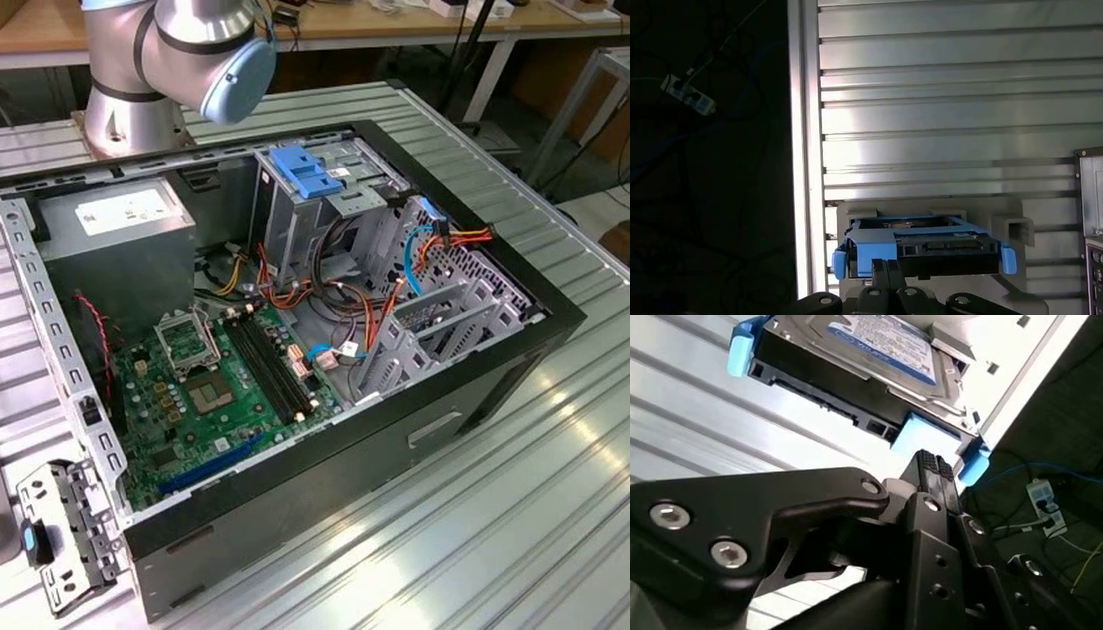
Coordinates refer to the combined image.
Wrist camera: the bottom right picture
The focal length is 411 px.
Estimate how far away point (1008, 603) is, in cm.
9.1
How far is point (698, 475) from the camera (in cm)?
37.6
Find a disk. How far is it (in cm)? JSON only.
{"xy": [874, 347], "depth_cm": 20.4}
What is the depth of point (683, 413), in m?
0.34
